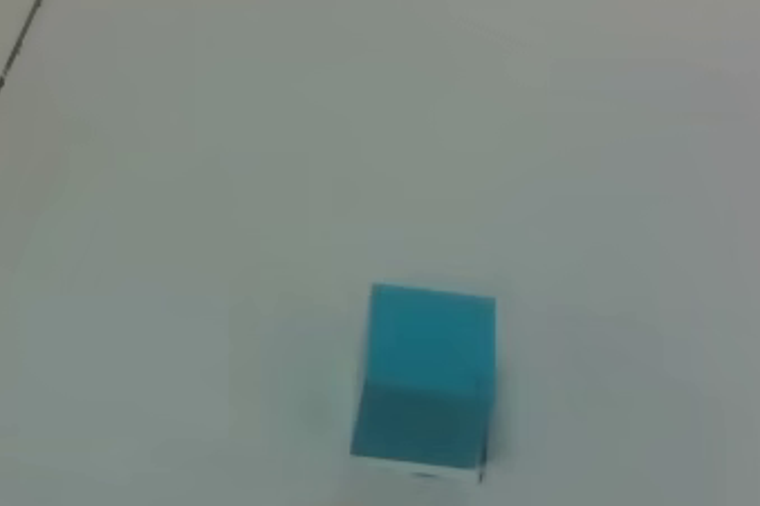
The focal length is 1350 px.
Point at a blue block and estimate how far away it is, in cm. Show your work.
Pixel: (427, 401)
Edge pixels: (418, 461), (440, 293)
Apparent size = sqrt((440 - 418)**2 + (461 - 293)**2) = 169 px
Actual size ~ 5.3 cm
Depth = focal length * actual size / apparent size = 1350 * 5.3 / 169 = 42.3 cm
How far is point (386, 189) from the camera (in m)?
0.503
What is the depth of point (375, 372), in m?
0.400
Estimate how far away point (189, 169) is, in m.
0.504
